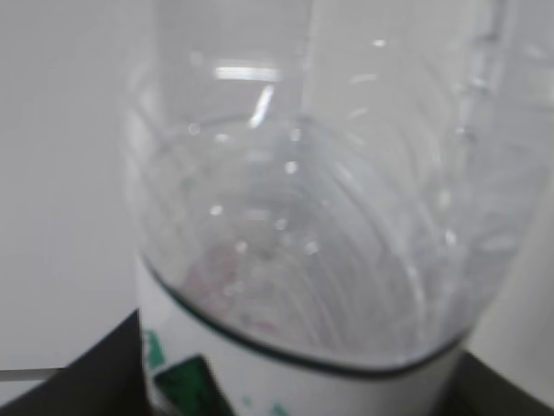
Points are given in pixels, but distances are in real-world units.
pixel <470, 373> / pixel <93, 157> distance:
26.8 centimeters
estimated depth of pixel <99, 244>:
31.5 centimeters
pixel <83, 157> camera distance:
29.3 centimeters
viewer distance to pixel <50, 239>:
30.6 centimeters
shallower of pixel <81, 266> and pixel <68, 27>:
pixel <68, 27>
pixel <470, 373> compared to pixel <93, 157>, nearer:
pixel <470, 373>
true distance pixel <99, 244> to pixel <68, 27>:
14.1 centimeters
